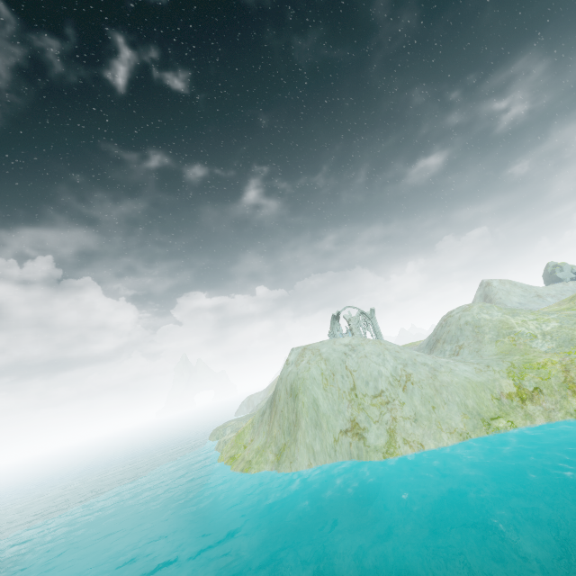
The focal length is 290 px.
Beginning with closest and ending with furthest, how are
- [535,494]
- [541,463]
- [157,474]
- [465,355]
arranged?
[535,494]
[541,463]
[465,355]
[157,474]

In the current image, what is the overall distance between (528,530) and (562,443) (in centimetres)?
540

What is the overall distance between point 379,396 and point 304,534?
9.79 m

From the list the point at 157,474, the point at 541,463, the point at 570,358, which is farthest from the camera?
the point at 157,474

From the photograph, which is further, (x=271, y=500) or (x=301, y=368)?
(x=301, y=368)

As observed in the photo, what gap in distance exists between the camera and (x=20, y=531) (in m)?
36.2

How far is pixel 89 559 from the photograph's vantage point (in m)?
22.1

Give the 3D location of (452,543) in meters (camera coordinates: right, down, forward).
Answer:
(7.41, 11.50, 12.98)

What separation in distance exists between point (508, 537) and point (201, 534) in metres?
19.1

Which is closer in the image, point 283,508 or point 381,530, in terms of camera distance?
point 381,530

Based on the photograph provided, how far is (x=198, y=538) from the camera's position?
66.2 feet

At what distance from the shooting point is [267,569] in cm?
1539

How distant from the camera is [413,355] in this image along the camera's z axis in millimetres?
23203

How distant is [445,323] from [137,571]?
31.7 meters

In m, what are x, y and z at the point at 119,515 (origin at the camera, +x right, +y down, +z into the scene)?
(-18.07, 24.34, 30.84)

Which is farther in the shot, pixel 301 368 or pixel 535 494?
pixel 301 368

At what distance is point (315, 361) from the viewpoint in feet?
81.8

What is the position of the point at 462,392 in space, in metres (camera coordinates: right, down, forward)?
(11.71, 7.05, 19.36)

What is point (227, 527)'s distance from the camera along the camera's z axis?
19984 mm

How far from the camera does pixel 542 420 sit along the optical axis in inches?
653

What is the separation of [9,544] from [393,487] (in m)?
43.5

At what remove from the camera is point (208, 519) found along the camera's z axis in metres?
22.2

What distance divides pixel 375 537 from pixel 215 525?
1239 cm
